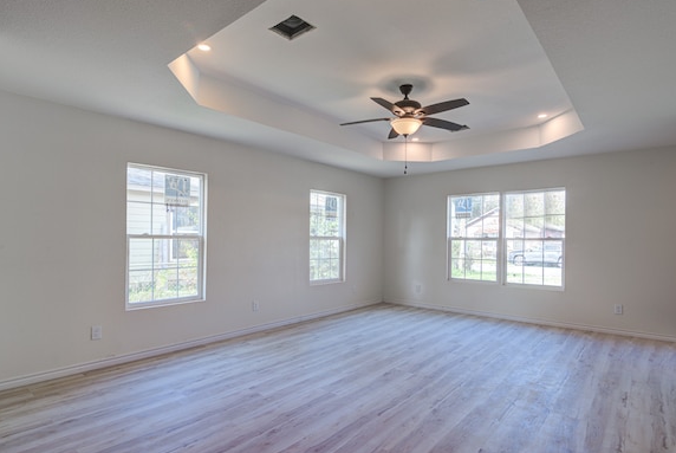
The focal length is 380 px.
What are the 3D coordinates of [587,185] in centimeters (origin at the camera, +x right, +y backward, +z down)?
(349, -537, -57)

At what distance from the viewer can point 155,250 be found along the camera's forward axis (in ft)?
13.7

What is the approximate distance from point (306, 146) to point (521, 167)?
337 centimetres

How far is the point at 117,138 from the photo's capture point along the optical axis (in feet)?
12.5

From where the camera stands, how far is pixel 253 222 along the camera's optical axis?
5073 millimetres

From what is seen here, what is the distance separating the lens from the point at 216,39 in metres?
2.91

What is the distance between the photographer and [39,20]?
217 centimetres

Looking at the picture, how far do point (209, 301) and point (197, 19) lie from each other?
128 inches

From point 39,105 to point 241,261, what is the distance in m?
2.56

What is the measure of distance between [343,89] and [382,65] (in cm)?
61

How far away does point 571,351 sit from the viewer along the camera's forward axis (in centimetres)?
429

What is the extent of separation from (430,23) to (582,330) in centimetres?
473

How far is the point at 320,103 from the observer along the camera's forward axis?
4220mm

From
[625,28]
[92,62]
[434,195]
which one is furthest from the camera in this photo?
[434,195]

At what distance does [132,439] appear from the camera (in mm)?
2366

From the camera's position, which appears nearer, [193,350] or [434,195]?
[193,350]

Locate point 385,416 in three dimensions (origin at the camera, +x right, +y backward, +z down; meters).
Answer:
(0.34, -2.71, 1.36)

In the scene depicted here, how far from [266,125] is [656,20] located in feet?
10.6

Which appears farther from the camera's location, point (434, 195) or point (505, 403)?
point (434, 195)

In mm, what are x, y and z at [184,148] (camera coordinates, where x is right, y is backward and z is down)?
(-1727, -4355, -878)

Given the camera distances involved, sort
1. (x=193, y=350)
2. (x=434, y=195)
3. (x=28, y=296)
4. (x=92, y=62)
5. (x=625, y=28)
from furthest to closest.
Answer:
(x=434, y=195) → (x=193, y=350) → (x=28, y=296) → (x=92, y=62) → (x=625, y=28)

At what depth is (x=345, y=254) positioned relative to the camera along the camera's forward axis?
6.59m
